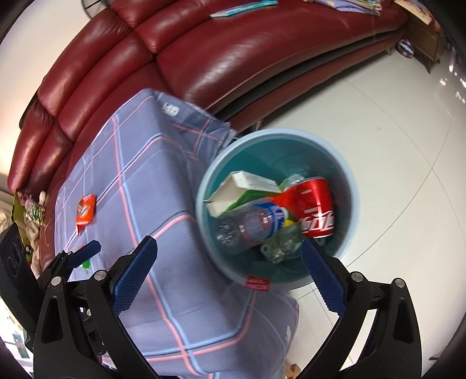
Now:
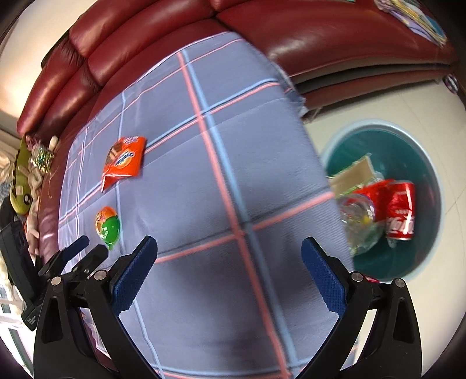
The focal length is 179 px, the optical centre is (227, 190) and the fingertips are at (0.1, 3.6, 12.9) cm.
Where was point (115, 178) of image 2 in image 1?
[82, 225]
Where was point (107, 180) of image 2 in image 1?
[78, 226]
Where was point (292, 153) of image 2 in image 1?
[159, 193]
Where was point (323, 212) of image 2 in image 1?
[174, 231]
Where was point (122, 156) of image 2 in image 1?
[83, 210]
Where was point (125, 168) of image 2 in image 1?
[85, 218]
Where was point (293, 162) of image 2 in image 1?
[159, 200]
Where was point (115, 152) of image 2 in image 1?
[80, 207]
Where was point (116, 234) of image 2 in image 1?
[88, 263]
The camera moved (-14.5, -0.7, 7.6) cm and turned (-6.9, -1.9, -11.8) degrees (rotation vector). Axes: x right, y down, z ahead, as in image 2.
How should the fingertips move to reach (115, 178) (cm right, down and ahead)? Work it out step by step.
In image 1: (82, 225)
Lens distortion: too large to triangulate
Estimated depth ≈ 23.7 cm
Right of the camera ≈ -17.4 cm
Down from the camera ≈ -1.8 cm
Offset = (right, down, depth) - fingertips = (-17.4, -1.8, 23.7) - (0.1, 3.6, 12.9) = (-17.5, -5.4, 10.8) cm
Would closing now pinch that exact spot? no
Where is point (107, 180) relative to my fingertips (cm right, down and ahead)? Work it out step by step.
In image 1: (78, 226)
Lens distortion: too large to triangulate
Estimated depth ≈ 23.2 cm
Right of the camera ≈ -18.6 cm
Down from the camera ≈ -1.6 cm
Offset = (right, down, depth) - fingertips = (-18.6, -1.6, 23.2) - (0.1, 3.6, 12.9) = (-18.7, -5.2, 10.3) cm
Would closing now pinch that exact spot? no
